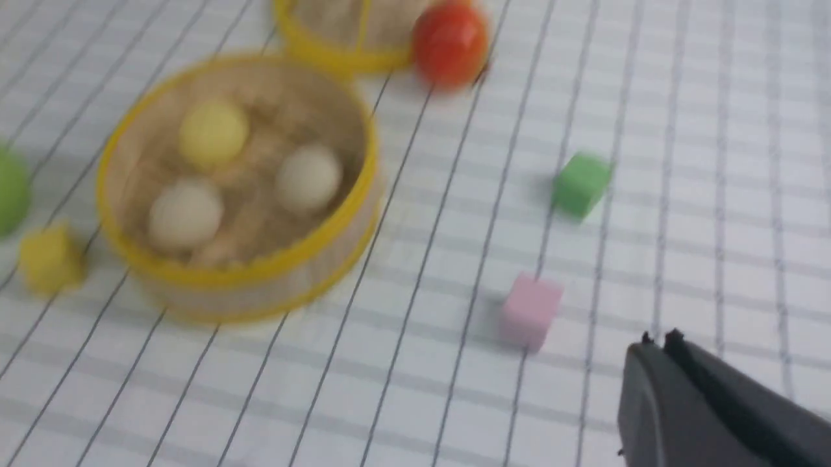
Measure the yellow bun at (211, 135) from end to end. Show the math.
Actual size ≈ 6.6 cm
Edges: (196, 167), (229, 101)
Size in the image = sqrt((229 - 196)^2 + (167 - 101)^2) = 74 px
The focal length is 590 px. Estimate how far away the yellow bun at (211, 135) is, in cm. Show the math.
Depth = focal length * actual size / size in the image = 590 * 6.6 / 74 = 52.6 cm
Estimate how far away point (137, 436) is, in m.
0.424
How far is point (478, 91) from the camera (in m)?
0.642
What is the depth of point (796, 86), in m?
0.634
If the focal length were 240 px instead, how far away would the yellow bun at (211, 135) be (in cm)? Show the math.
Depth = focal length * actual size / size in the image = 240 * 6.6 / 74 = 21.4 cm
